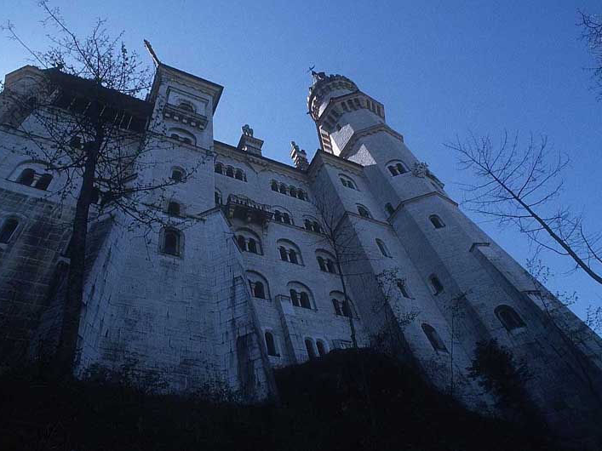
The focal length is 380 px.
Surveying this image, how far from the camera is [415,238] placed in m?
25.3

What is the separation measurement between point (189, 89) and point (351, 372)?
26061mm

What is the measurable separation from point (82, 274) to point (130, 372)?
3150 mm

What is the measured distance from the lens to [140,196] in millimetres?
16428

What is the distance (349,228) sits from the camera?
25671 mm

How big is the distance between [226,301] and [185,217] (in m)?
5.20

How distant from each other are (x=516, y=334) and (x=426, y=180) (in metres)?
13.5

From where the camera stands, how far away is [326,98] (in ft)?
143

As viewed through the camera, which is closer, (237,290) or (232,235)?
(237,290)

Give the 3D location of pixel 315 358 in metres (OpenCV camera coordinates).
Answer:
(0.59, 5.48, 15.49)

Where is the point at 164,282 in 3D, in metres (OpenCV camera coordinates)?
(-4.91, 2.04, 13.38)

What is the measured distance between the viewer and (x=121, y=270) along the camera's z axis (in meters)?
13.0

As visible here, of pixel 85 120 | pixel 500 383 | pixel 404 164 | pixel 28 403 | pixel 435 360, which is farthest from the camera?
pixel 404 164

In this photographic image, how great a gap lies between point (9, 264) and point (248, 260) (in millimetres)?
10597

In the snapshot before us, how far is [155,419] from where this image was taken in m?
8.20

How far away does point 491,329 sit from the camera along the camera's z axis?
1863 centimetres

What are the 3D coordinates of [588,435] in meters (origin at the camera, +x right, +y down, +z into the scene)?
(10.94, 7.99, 14.69)

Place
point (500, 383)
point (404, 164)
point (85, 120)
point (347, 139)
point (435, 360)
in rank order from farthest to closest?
point (347, 139) → point (404, 164) → point (435, 360) → point (500, 383) → point (85, 120)

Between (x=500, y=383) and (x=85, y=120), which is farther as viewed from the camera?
(x=500, y=383)

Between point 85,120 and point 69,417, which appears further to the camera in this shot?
point 85,120

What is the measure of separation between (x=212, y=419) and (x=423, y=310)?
15188mm

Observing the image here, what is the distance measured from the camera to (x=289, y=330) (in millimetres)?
17087

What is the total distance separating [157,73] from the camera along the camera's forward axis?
3074 cm
